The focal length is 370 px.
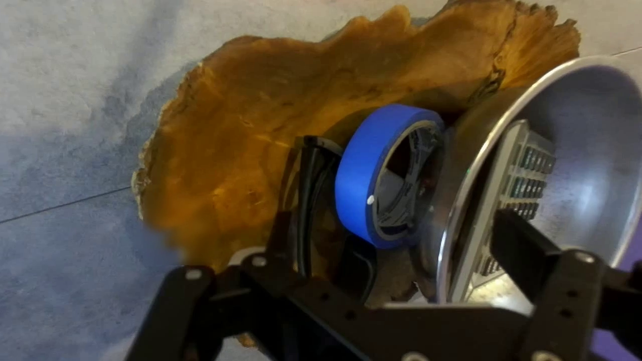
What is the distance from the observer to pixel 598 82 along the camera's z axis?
0.209m

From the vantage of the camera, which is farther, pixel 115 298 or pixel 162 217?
pixel 115 298

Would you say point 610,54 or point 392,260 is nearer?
point 392,260

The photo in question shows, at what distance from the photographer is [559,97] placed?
8.74 inches

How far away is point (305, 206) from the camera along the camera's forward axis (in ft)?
0.752

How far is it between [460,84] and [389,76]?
0.050 m

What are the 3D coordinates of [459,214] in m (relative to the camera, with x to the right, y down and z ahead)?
(0.072, 0.017, 0.196)

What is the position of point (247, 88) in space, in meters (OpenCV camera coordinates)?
(-0.040, -0.049, 0.192)

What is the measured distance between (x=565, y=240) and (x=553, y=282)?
226mm

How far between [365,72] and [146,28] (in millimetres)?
125

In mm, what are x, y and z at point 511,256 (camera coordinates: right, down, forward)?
(73, 29, 144)

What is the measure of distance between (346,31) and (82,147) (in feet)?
0.533

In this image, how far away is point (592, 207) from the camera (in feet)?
0.894

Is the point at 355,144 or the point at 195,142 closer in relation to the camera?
the point at 195,142

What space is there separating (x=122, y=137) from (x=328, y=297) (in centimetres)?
18.2

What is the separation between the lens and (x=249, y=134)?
214 mm

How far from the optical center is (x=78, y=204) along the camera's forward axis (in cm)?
22.3

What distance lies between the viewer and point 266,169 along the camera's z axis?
0.765 ft

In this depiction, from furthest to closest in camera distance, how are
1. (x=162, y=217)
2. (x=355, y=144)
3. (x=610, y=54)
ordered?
(x=610, y=54) > (x=355, y=144) > (x=162, y=217)

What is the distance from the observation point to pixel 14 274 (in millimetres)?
224

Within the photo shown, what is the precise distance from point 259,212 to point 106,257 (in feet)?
0.345

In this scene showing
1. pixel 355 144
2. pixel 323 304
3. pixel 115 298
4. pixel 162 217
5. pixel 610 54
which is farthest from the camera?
pixel 610 54

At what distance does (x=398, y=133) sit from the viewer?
21.1cm
